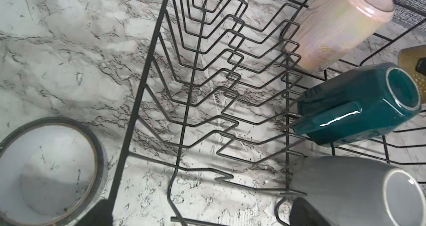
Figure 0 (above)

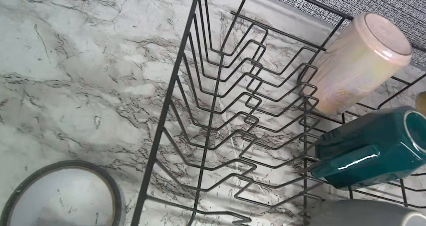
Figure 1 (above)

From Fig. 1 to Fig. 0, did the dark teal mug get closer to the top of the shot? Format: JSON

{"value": "yes"}

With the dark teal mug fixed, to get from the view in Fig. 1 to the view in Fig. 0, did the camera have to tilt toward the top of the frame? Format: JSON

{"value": "no"}

